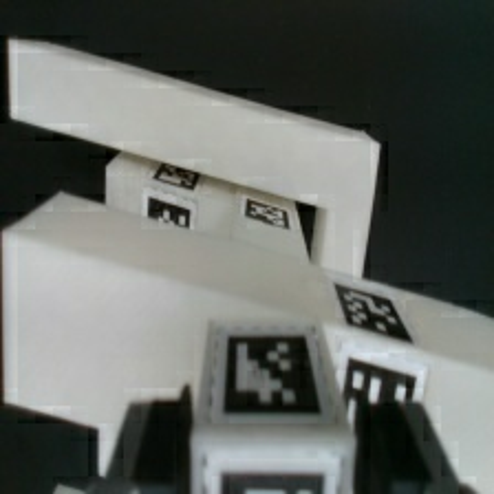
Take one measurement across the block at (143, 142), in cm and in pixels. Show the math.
Actual span ≈ 17.4 cm
Endpoints: (10, 104), (372, 208)
Span in pixels = √((372 − 10)² + (208 − 104)²) = 377 px
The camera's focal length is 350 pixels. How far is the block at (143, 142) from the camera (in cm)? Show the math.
Depth = focal length × actual span ÷ span in pixels = 350 × 17.4 ÷ 377 = 16.2 cm
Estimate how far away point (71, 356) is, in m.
0.102
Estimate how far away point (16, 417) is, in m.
0.221
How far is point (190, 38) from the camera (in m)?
0.184
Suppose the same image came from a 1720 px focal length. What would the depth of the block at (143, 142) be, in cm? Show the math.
Depth = focal length × actual span ÷ span in pixels = 1720 × 17.4 ÷ 377 = 79.4 cm
